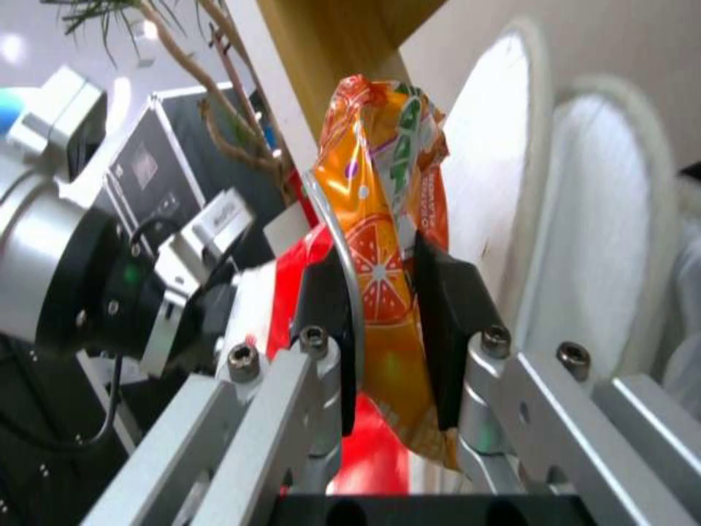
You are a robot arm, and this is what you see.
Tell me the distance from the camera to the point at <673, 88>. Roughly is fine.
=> It's 0.83 m away.
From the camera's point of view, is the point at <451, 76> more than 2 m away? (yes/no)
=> no
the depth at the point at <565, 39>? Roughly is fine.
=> 0.90 m, roughly.
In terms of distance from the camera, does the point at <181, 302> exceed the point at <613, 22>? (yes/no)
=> no
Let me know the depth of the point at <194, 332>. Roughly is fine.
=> Somewhere near 0.22 m.
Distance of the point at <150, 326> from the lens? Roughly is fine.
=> About 0.21 m.
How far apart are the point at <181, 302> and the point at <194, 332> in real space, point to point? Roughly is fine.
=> 0.02 m or so.
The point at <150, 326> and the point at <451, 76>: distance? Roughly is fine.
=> Approximately 1.01 m.
